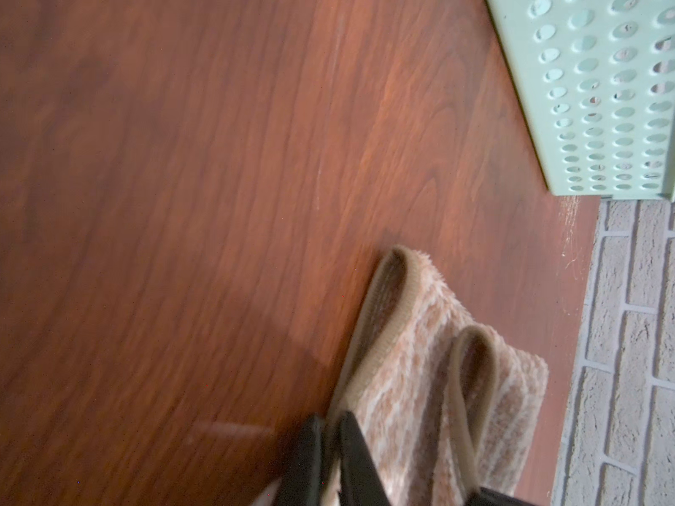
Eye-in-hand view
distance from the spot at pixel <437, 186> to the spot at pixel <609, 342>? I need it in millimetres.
Roughly 632 mm
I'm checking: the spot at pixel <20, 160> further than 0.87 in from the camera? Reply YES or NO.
YES
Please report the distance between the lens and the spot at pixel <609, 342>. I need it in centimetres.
Roughly 53.2 cm
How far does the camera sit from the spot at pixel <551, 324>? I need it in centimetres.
Roughly 34.8 cm
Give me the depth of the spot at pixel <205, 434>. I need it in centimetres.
Roughly 7.0 cm
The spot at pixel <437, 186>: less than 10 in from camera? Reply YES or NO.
YES
